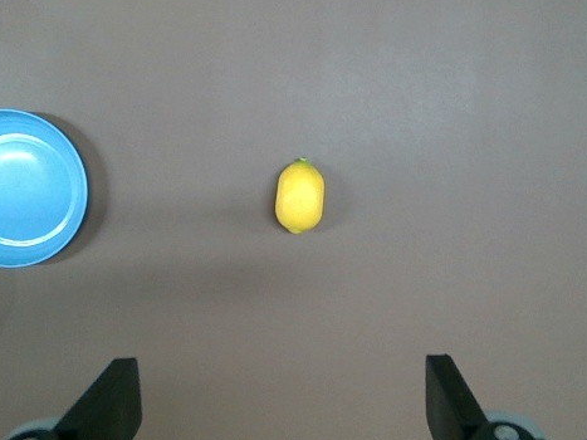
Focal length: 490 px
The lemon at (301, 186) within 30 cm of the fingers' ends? No.
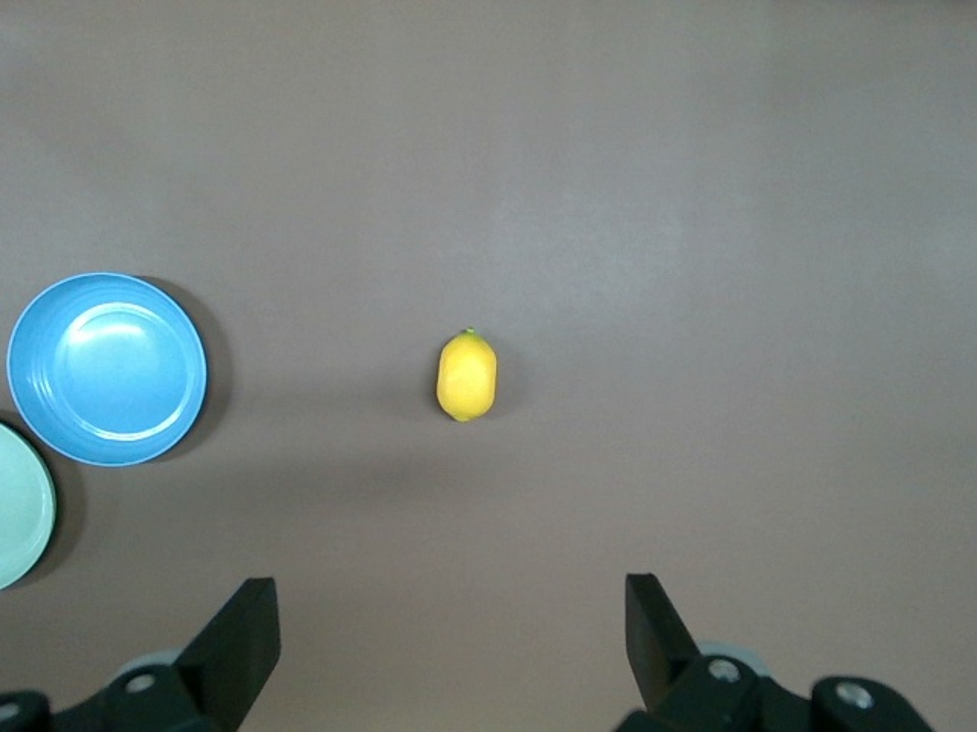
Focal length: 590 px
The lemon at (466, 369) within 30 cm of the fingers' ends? No.
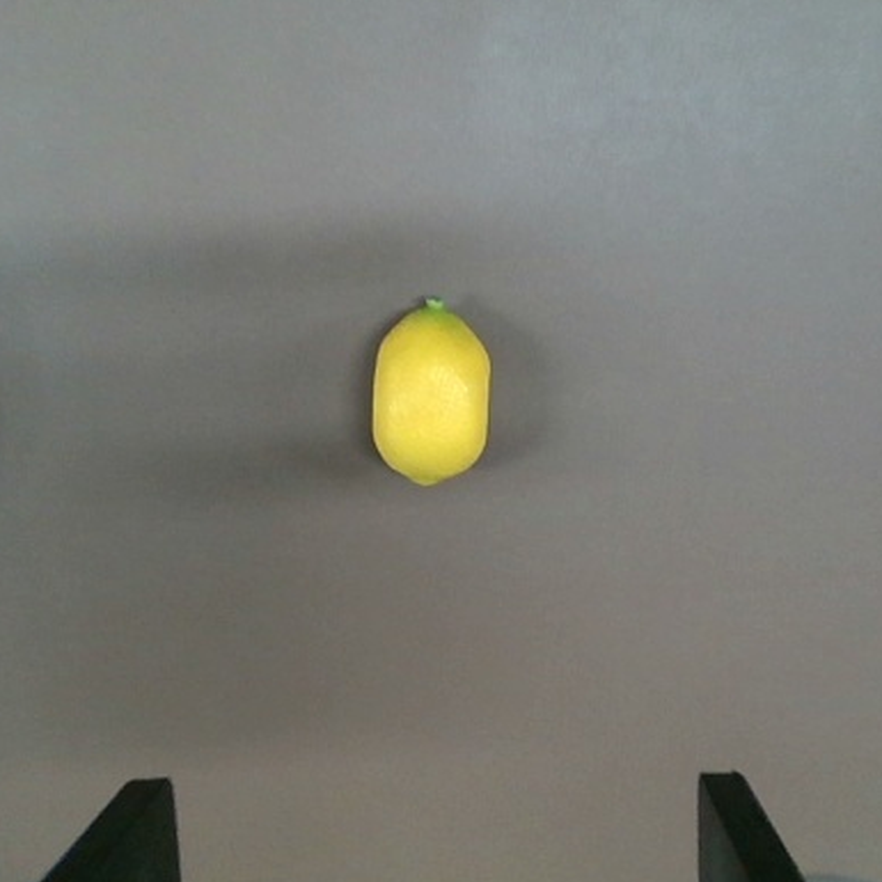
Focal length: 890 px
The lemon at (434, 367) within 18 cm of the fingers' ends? No.
